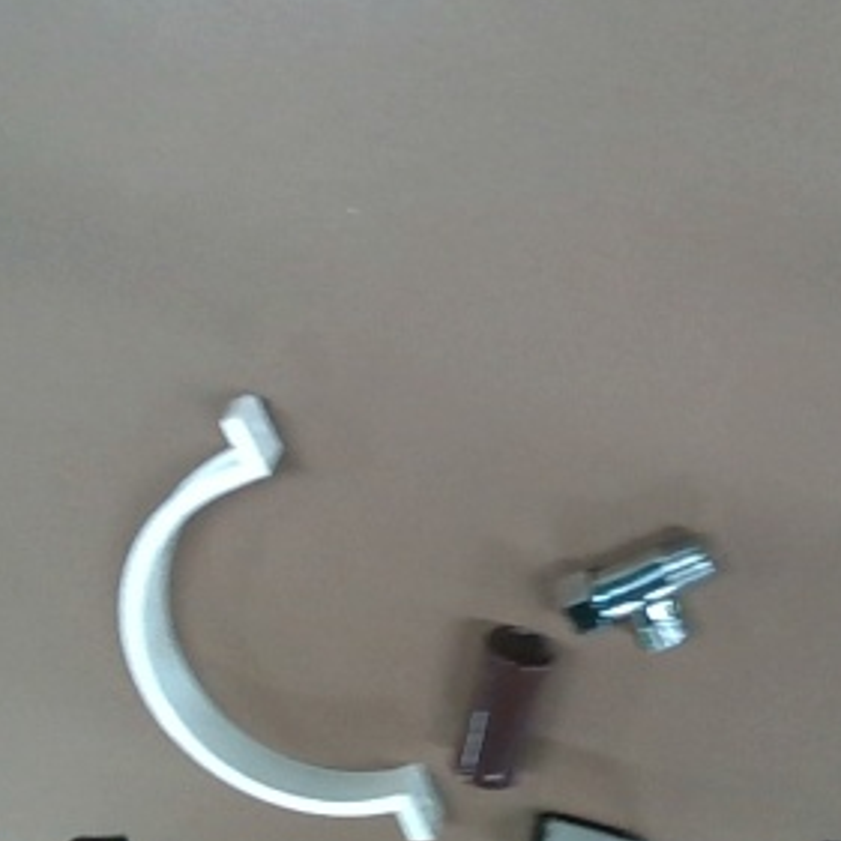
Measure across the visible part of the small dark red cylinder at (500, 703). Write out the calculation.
Actual span ~ 6.5 cm
Edges: (475, 781), (525, 631)
Span in the image = sqrt((525 - 475)**2 + (781 - 631)**2) = 158 px
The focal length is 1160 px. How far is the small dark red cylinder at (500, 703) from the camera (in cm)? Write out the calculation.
Distance from the camera = focal length * actual span / span in the image = 1160 * 6.5 / 158 = 47.7 cm
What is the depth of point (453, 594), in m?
0.476
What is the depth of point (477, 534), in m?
0.466
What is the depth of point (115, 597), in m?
0.490
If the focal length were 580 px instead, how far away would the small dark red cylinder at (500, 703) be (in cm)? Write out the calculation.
Distance from the camera = focal length * actual span / span in the image = 580 * 6.5 / 158 = 23.9 cm
